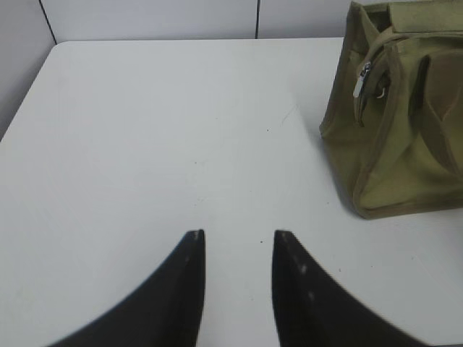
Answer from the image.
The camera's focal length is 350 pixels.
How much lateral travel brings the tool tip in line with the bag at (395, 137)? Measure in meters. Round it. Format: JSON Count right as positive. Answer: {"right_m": 0.17}
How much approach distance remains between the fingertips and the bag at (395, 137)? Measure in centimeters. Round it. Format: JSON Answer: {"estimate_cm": 26}
